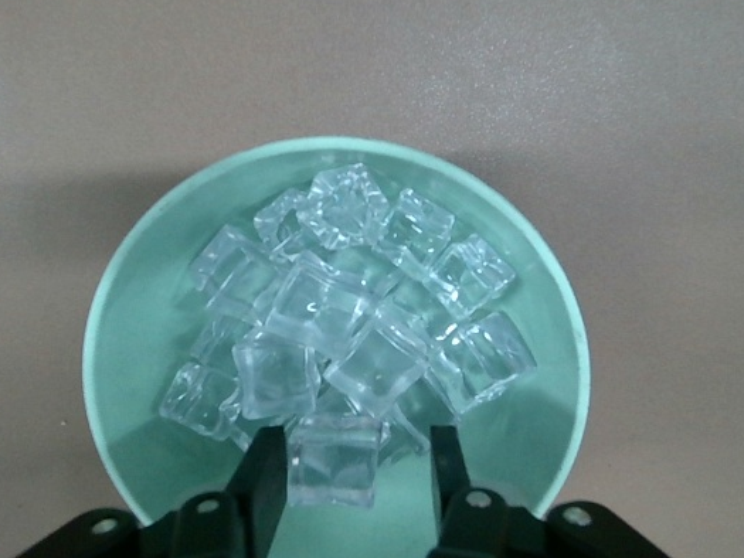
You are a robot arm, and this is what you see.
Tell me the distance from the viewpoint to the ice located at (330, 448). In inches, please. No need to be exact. 6 in
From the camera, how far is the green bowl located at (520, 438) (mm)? 153 mm
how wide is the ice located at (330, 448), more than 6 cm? no
